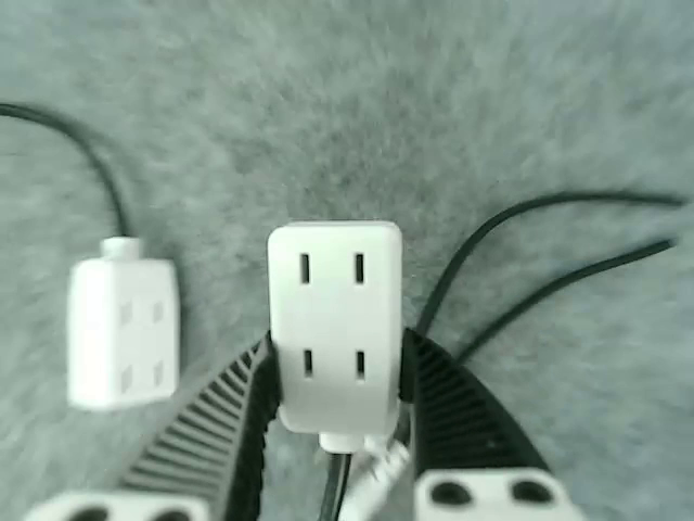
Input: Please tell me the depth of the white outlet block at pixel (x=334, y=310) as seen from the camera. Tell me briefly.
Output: The white outlet block at pixel (x=334, y=310) has a depth from the camera of 11.3 centimetres.
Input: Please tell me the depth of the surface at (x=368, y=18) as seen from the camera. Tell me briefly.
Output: The surface at (x=368, y=18) has a depth from the camera of 17.1 centimetres.
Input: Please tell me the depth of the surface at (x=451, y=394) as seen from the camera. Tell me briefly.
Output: The surface at (x=451, y=394) has a depth from the camera of 10.1 centimetres.
